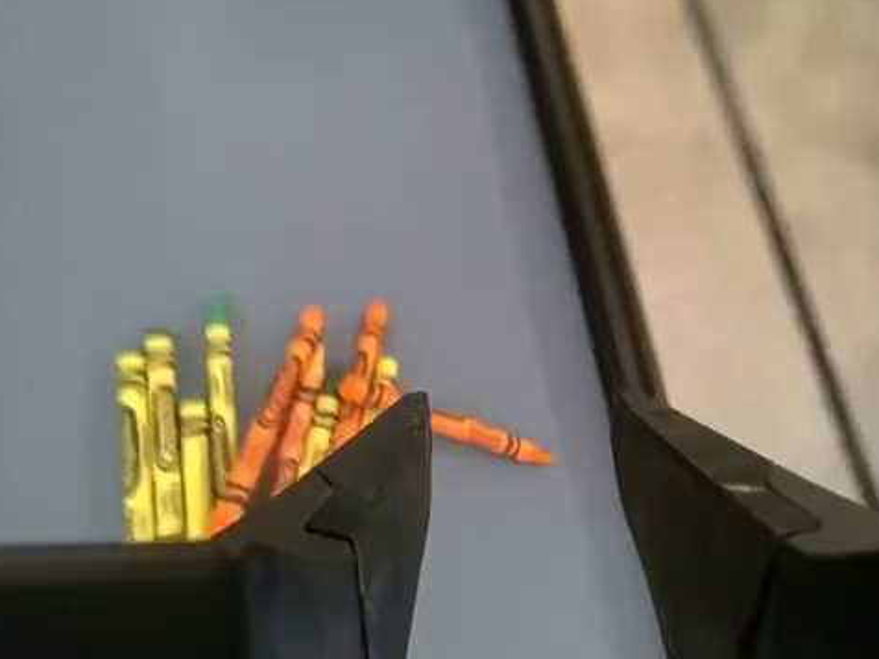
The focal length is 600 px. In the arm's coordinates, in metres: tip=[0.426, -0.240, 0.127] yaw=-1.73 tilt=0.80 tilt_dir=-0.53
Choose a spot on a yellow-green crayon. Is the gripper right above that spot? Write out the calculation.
Yellow-green crayon: at (222, 388)
Going straight down, the gripper lands at: (368, 492)
Gap right in the image ≈ -0.055 m
Gap up in the image ≈ 0.033 m
Image right, in the arm's axes = (cos(yaw), sin(yaw)) = (cos(-1.73), sin(-1.73)) = (-0.159, -0.987)
Image up, in the arm's axes = (-sin(yaw), cos(yaw)) = (0.987, -0.159)
Move = gap right × image right + gap up × image up = -0.055 × (-0.159, -0.987) + 0.033 × (0.987, -0.159) = (0.041, 0.049) m
Goal = tip + move = (0.426, -0.240) + (0.041, 0.049) = (0.467, -0.191) m
Length of the move = √(0.041² + 0.049²) = 0.064 m
Lined up (within 0.02 m)? 0.064 ≥ 0.02, so no
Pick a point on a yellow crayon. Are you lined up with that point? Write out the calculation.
Yellow crayon: at (159, 344)
Going straight down, the gripper lands at: (368, 492)
Gap right in the image ≈ -0.077 m
Gap up in the image ≈ 0.046 m
Image right, in the arm's axes = (cos(yaw), sin(yaw)) = (cos(-1.73), sin(-1.73)) = (-0.159, -0.987)
Image up, in the arm's axes = (-sin(yaw), cos(yaw)) = (0.987, -0.159)
Move = gap right × image right + gap up × image up = -0.077 × (-0.159, -0.987) + 0.046 × (0.987, -0.159) = (0.058, 0.069) m
Goal = tip + move = (0.426, -0.240) + (0.058, 0.069) = (0.484, -0.171) m
Length of the move = √(0.058² + 0.069²) = 0.090 m
Lined up (within 0.02 m)? 0.090 ≥ 0.02, so no
